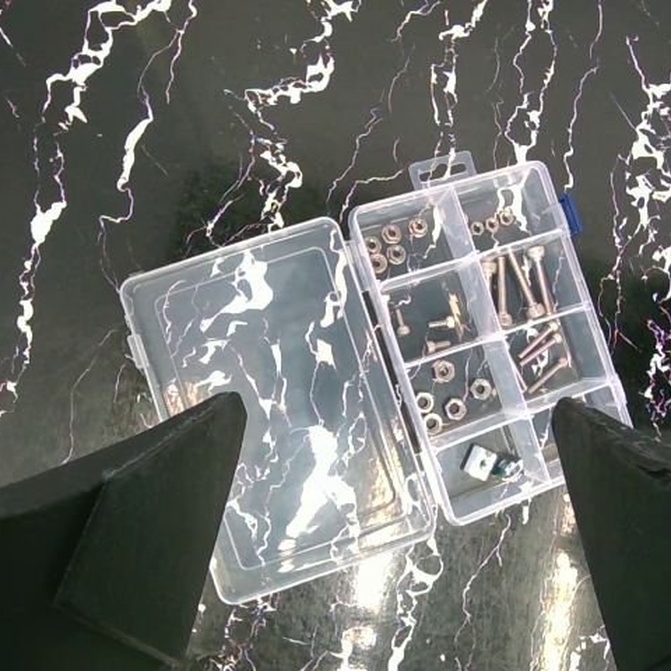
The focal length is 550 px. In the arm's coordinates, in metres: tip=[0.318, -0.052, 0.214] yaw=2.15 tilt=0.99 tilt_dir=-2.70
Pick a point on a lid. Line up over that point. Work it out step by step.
Lid: at (259, 318)
Where the gripper would land: (334, 403)
Offset right in the picture ≈ -0.049 m
Offset up in the picture ≈ 0.053 m
Picture right, in the arm's axes = (cos(yaw), sin(yaw)) = (cos(2.15), sin(2.15)) = (-0.547, 0.837)
Picture up, in the arm's axes = (-sin(yaw), cos(yaw)) = (-0.837, -0.547)
Move = offset right × picture right + offset up × picture up = -0.049 × (-0.547, 0.837) + 0.053 × (-0.837, -0.547) = (-0.018, -0.070) m
Target = tip + move = (0.318, -0.052) + (-0.018, -0.070) = (0.300, -0.122) m
Distance to move = √((-0.018)² + (-0.070)²) = 0.072 m
Lined up before the move (within 0.02 m)? 0.072 ≥ 0.02, so no
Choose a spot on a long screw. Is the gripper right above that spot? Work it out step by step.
Long screw: at (536, 311)
Where the gripper would land: (334, 403)
Offset right in the picture ≈ 0.133 m
Offset up in the picture ≈ 0.065 m
Picture right, in the arm's axes = (cos(yaw), sin(yaw)) = (cos(2.15), sin(2.15)) = (-0.547, 0.837)
Picture up, in the arm's axes = (-sin(yaw), cos(yaw)) = (-0.837, -0.547)
Move = offset right × picture right + offset up × picture up = 0.133 × (-0.547, 0.837) + 0.065 × (-0.837, -0.547) = (-0.127, 0.076) m
Target = tip + move = (0.318, -0.052) + (-0.127, 0.076) = (0.191, 0.024) m
Distance to move = √((-0.127)² + 0.076²) = 0.148 m
Lined up (within 0.02 m)? 0.148 ≥ 0.02, so no
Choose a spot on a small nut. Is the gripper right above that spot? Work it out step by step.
Small nut: at (390, 231)
Where the gripper would land: (334, 403)
Offset right in the picture ≈ 0.033 m
Offset up in the picture ≈ 0.114 m
Picture right, in the arm's axes = (cos(yaw), sin(yaw)) = (cos(2.15), sin(2.15)) = (-0.547, 0.837)
Picture up, in the arm's axes = (-sin(yaw), cos(yaw)) = (-0.837, -0.547)
Move = offset right × picture right + offset up × picture up = 0.033 × (-0.547, 0.837) + 0.114 × (-0.837, -0.547) = (-0.113, -0.035) m
Target = tip + move = (0.318, -0.052) + (-0.113, -0.035) = (0.205, -0.087) m
Distance to move = √((-0.113)² + (-0.035)²) = 0.118 m
Lined up (within 0.02 m)? 0.118 ≥ 0.02, so no
